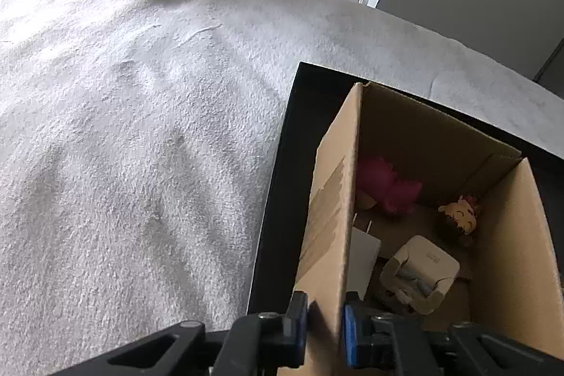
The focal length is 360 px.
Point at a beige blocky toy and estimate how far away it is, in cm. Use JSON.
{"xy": [420, 273], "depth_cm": 21.8}
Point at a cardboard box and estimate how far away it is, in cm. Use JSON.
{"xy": [332, 240], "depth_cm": 16.8}
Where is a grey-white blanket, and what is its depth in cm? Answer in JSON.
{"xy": [116, 144], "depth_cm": 27.7}
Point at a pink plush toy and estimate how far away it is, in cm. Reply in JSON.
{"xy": [389, 189], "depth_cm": 27.6}
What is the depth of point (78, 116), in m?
0.281
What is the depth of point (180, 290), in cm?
22.6
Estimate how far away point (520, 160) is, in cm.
25.9
